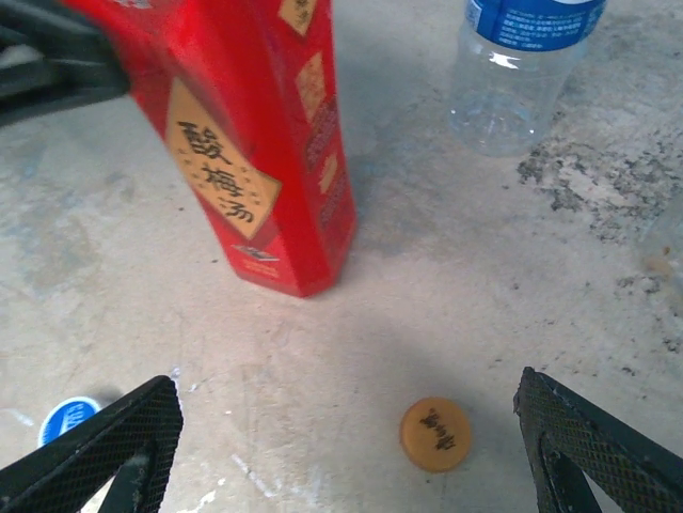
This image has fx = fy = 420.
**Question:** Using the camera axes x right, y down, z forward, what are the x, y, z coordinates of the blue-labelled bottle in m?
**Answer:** (0.085, -0.098, 0.197)

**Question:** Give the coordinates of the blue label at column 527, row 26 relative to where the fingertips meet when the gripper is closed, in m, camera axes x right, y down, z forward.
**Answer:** (0.083, -0.136, 0.092)

